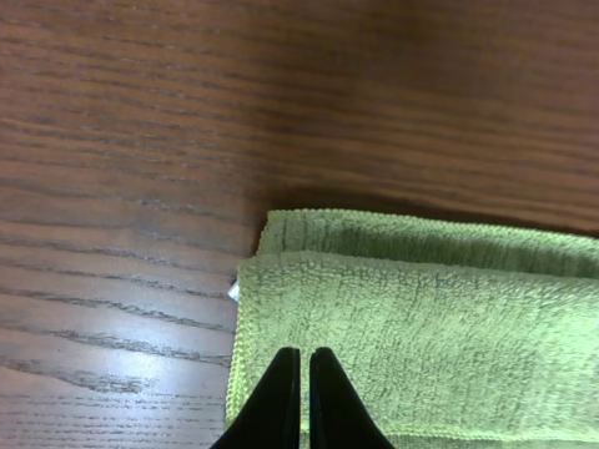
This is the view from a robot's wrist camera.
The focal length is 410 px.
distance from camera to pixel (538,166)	17.5 centimetres
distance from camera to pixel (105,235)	16.0 centimetres
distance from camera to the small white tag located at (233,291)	16.8 centimetres
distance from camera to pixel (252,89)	15.8 centimetres
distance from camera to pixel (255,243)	16.7 centimetres
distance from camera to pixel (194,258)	16.5 centimetres
